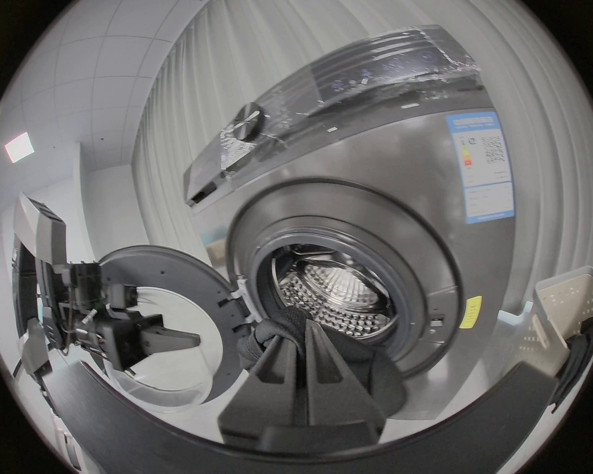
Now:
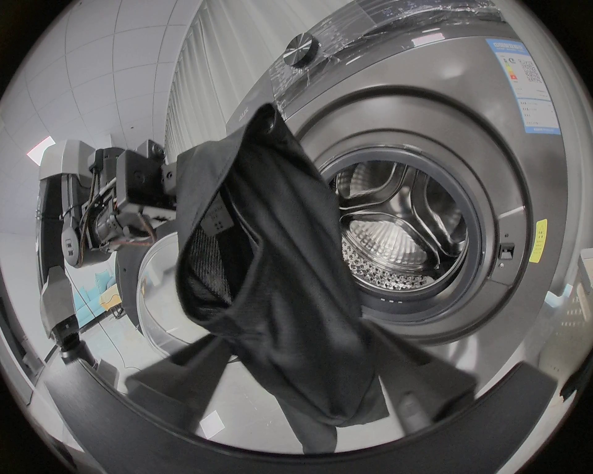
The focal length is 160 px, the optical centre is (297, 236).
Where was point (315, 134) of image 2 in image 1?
[257, 211]
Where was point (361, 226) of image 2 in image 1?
[315, 270]
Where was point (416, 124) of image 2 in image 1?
[348, 215]
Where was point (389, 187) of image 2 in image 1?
hidden
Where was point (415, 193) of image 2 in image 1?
hidden
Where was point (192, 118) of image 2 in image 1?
[160, 143]
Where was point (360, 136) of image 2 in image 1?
[297, 219]
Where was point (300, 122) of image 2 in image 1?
[242, 200]
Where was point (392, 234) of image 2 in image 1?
[344, 278]
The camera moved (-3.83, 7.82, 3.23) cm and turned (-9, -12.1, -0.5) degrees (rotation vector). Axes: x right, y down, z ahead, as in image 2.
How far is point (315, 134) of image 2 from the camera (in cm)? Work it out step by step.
Same point in image 1: (257, 211)
Lens distortion: too large to triangulate
Depth ≈ 23.1 cm
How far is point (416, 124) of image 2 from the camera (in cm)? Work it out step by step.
Same point in image 1: (348, 215)
Lens distortion: too large to triangulate
Depth ≈ 13.8 cm
